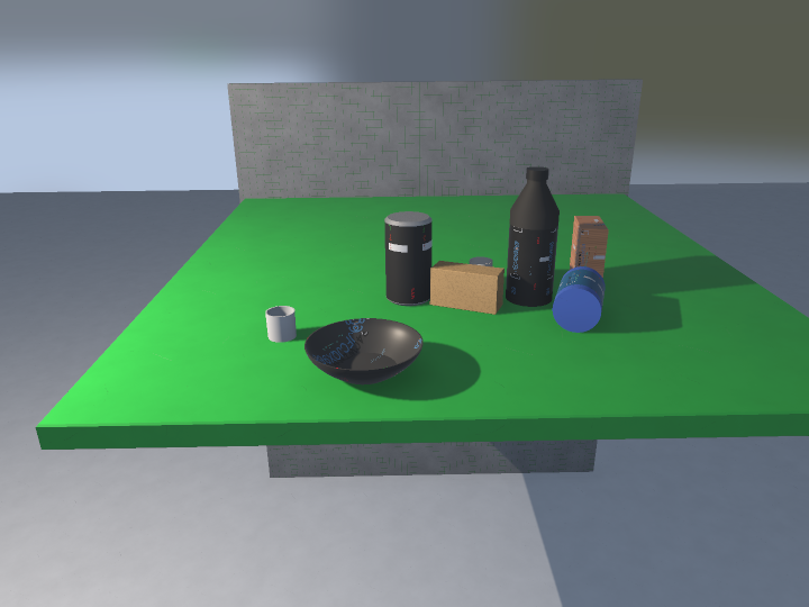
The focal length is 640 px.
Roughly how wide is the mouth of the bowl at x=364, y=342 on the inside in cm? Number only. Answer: 13.0
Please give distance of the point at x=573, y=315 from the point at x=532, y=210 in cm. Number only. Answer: 15.1
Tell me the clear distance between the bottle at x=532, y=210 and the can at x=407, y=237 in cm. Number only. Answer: 10.8
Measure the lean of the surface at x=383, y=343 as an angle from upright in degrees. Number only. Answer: 49
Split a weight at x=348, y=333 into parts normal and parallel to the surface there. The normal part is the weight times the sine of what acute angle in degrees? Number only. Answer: 40
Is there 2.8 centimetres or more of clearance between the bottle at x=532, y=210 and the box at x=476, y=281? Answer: No.
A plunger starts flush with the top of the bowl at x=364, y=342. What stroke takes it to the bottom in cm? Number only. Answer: 3.2
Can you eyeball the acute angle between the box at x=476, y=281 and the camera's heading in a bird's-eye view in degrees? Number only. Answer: 67
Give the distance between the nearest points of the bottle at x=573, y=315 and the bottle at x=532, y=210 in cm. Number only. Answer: 1.3
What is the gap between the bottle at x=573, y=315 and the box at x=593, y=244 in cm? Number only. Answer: 2.8
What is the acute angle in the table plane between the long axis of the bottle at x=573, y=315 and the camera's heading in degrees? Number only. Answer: 19
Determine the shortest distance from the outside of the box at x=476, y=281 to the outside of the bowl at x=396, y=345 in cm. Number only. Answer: 14.3
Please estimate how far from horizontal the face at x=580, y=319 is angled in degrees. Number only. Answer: 90
